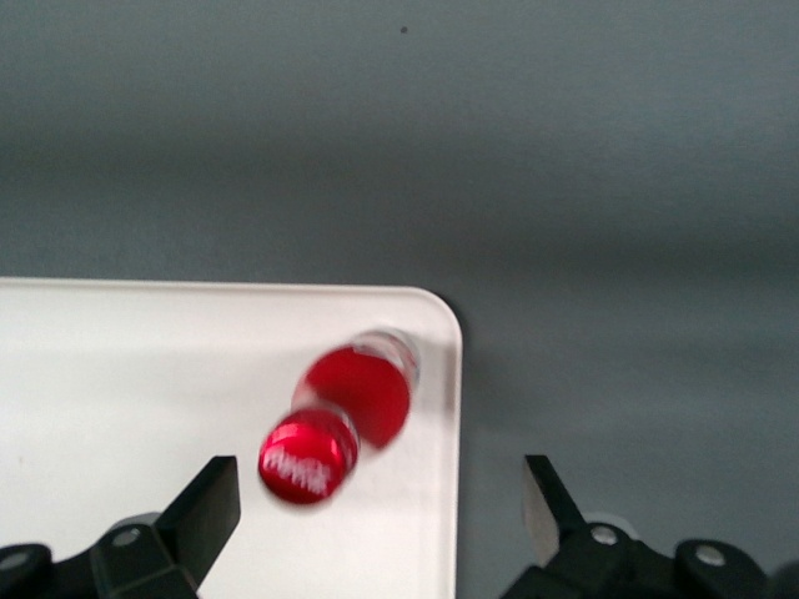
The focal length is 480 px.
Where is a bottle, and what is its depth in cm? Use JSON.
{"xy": [351, 399], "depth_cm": 20.0}
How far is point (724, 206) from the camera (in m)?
0.312
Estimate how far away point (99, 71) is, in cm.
32.3
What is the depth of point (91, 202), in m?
0.325
